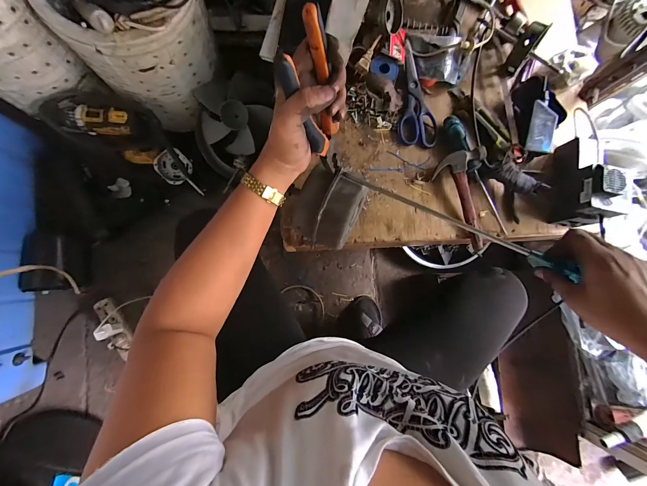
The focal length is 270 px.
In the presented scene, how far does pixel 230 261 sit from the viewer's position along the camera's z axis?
297mm

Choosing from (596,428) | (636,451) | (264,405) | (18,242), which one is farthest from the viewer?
(18,242)

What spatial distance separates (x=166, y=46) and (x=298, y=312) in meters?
0.676

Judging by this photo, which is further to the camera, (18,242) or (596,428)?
(18,242)

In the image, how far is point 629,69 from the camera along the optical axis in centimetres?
49.4

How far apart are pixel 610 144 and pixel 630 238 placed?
0.207 m

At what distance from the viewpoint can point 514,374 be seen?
2.462 ft

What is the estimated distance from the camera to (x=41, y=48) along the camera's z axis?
0.542 metres

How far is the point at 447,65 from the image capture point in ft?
1.700

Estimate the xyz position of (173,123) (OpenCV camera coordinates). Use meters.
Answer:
(-0.392, -0.312, 0.712)

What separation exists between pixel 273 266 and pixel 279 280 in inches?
1.79

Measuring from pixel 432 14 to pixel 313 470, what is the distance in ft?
2.453

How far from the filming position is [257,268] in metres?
0.566

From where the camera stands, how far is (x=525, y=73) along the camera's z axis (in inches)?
21.94

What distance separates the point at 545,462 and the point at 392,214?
974 millimetres

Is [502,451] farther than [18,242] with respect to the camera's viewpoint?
No

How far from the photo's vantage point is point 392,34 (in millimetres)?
524

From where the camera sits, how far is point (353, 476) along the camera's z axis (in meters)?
0.171

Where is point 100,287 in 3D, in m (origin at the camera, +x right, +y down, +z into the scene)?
(-0.631, 0.127, 0.773)

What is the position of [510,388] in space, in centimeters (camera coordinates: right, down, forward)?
(51.8, 40.2, 75.6)

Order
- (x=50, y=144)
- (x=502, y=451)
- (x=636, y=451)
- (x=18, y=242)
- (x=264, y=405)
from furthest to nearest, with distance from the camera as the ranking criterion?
(x=50, y=144), (x=18, y=242), (x=636, y=451), (x=264, y=405), (x=502, y=451)

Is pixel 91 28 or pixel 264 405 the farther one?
pixel 91 28

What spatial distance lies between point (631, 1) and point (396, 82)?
20.28 inches
